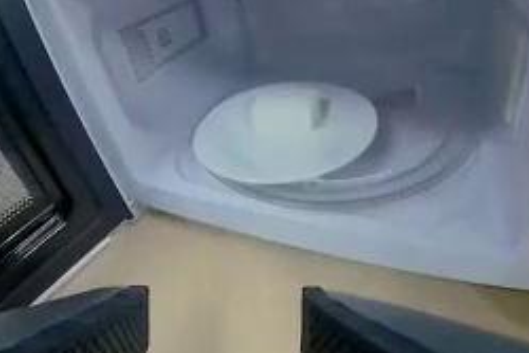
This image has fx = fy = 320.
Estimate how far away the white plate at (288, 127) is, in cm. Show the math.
Physical size: about 14.9 cm
Edges: (195, 134), (375, 134)
Size in the image = 375 - 195 = 180 px
Depth = focal length * physical size / size in the image = 320 * 14.9 / 180 = 26.5 cm
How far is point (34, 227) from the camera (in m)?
0.226
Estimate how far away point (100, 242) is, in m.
0.265
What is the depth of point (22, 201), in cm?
21.9
